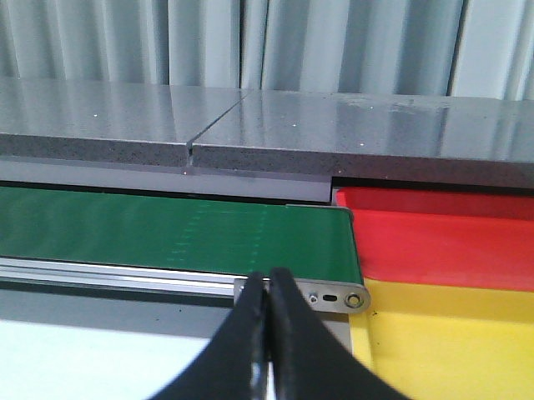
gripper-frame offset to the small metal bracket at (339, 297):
right 5.8 cm, down 13.3 cm, forward 19.1 cm
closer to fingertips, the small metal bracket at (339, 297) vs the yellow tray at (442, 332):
small metal bracket
